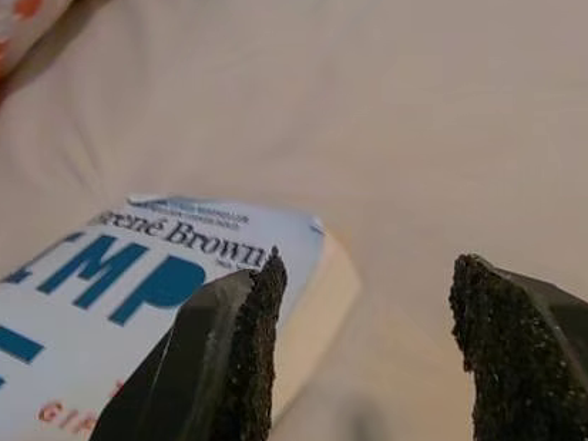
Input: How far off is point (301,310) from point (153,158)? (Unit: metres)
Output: 0.137 m
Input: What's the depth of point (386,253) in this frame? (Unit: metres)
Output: 0.242 m
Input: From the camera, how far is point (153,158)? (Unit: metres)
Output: 0.317 m
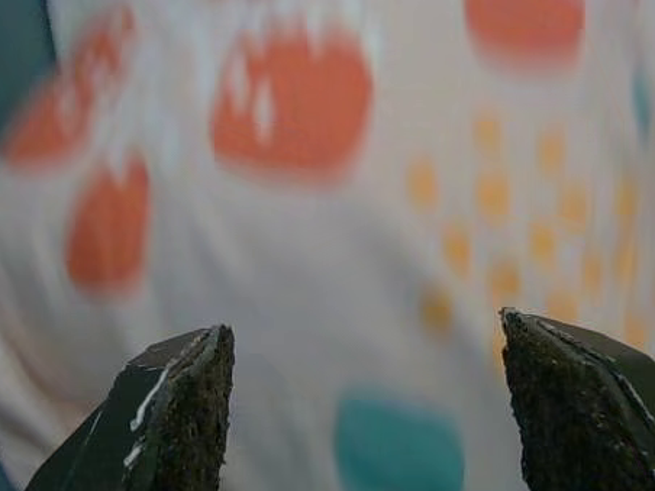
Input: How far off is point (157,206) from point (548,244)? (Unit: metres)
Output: 0.146 m
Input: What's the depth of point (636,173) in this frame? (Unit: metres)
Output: 0.230 m
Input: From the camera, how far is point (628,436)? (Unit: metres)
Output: 0.069 m
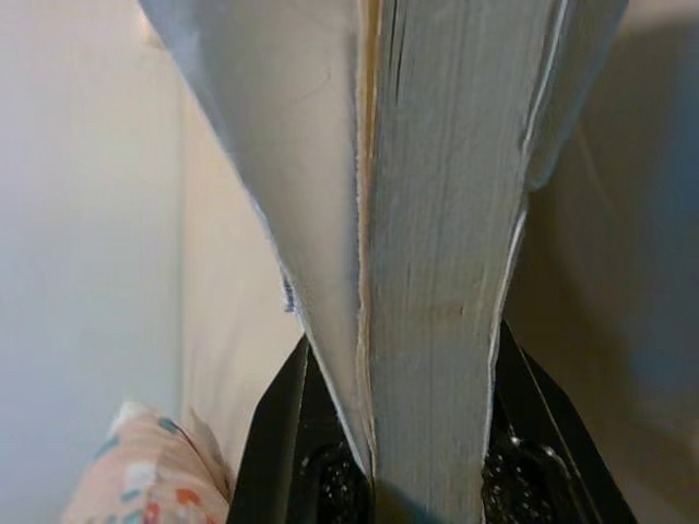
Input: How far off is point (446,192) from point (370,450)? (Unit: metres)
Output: 0.038 m
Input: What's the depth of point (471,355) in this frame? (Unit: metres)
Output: 0.062 m
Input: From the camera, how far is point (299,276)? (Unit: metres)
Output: 0.060 m
